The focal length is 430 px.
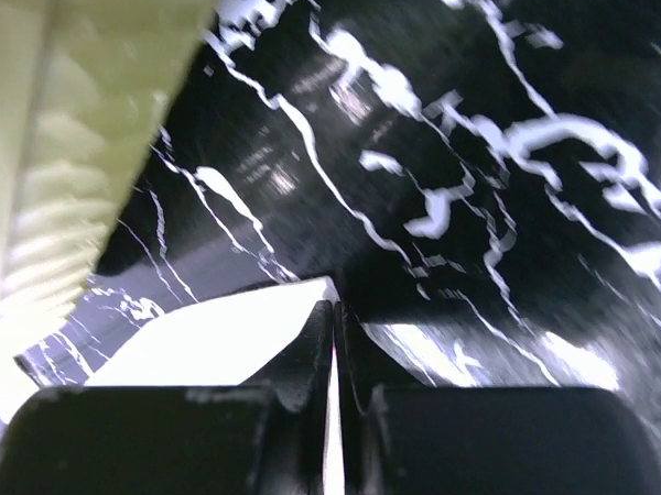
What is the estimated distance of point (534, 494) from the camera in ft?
0.094

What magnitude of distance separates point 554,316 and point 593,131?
1.89 inches

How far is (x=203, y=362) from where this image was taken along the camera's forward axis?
0.222m

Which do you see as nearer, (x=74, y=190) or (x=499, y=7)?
(x=499, y=7)

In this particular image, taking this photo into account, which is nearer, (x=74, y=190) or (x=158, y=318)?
(x=74, y=190)

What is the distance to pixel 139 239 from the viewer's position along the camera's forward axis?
0.659 ft

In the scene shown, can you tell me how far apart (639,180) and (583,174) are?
0.035ft

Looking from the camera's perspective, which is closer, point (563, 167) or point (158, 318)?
point (563, 167)

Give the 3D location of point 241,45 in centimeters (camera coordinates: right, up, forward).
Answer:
(-2.6, 5.9, 12.6)

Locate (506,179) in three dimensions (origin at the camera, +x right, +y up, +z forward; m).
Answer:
(0.042, 0.016, 0.103)

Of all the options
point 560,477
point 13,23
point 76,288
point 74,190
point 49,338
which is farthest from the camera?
point 49,338

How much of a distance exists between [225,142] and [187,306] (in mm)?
91

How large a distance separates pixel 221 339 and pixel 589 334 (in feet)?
0.500

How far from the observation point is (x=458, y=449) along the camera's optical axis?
3.1 cm

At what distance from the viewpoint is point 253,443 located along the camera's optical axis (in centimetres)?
3.3

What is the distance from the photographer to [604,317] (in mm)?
105

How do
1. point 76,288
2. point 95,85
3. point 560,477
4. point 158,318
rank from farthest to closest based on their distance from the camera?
point 158,318 > point 76,288 > point 95,85 > point 560,477

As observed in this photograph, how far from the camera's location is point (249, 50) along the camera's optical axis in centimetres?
12.5

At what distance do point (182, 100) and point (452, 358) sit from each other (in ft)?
0.406

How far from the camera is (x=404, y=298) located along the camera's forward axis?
135 mm

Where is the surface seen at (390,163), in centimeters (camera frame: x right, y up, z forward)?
(1.6, 2.3, 11.8)

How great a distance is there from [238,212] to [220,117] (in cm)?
3.4

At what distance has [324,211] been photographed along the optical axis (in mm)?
137
